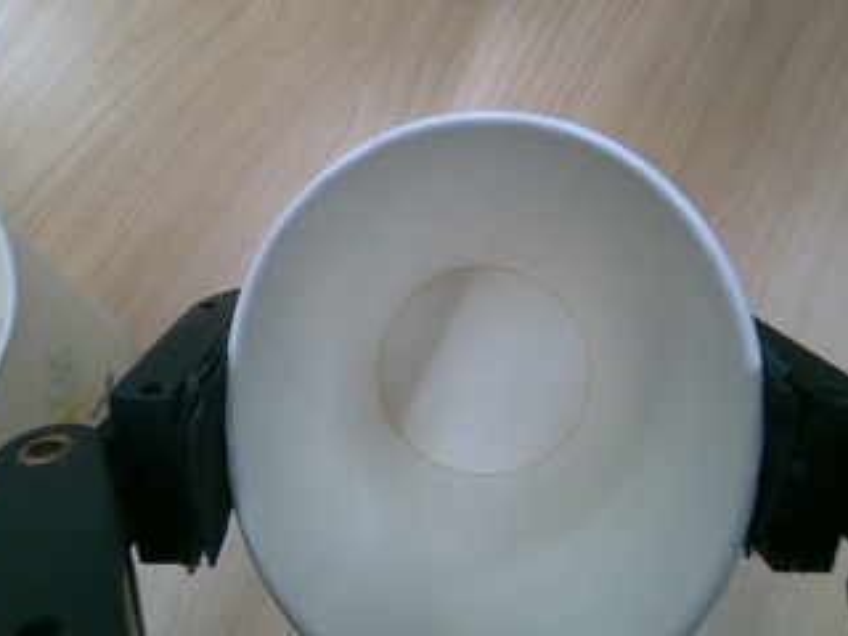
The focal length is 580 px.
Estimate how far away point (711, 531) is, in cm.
7.4
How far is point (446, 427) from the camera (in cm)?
13.0
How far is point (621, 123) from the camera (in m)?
0.221
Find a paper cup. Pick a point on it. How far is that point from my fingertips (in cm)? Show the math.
Where the fingertips would meet: pixel (449, 356), depth ≈ 11.4 cm
Paper cup: pixel (496, 348), depth ≈ 12.8 cm
Ahead = object depth - fingertip depth = 12.8 - 11.4 = 1.4 cm
Right of the fingertips ≈ 1.2 cm
Down from the fingertips ≈ -0.1 cm
Distance = √(ahead² + right² + down²) = √(1.4² + 1.2² + (-0.1)²) = 1.8 cm
